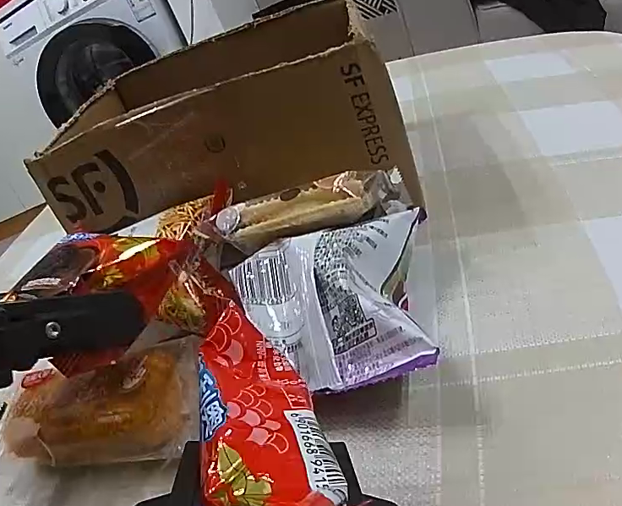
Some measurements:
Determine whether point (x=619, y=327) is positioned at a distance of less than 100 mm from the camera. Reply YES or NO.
NO

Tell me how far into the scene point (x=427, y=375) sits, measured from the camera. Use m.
around 0.203 m

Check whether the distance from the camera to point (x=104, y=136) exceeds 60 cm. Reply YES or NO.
NO

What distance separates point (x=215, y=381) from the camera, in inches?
around 4.4 in

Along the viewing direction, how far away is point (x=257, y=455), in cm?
around 9.2 cm

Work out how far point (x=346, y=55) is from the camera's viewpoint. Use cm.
around 23.6 cm

